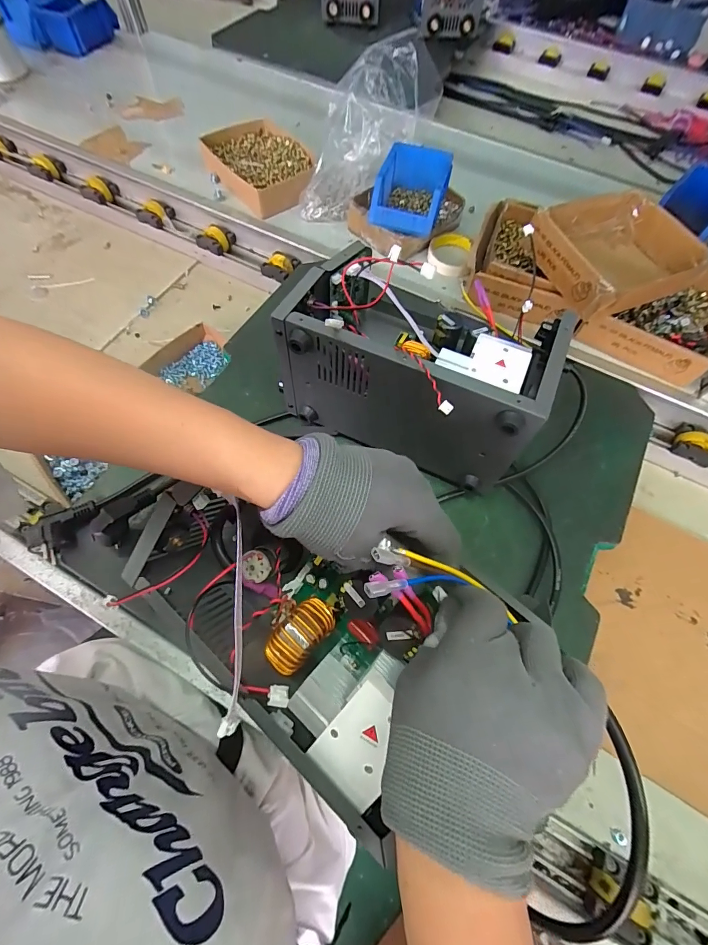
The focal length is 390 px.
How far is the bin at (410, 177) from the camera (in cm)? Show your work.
Edge pixels: (421, 145), (396, 233)
Physical size ≈ 15.4 cm
Size in the image = √((421 - 396)² + (233 - 145)²) = 91 px
Distance = focal length × physical size / size in the image = 390 × 15.4 / 91 = 66.0 cm
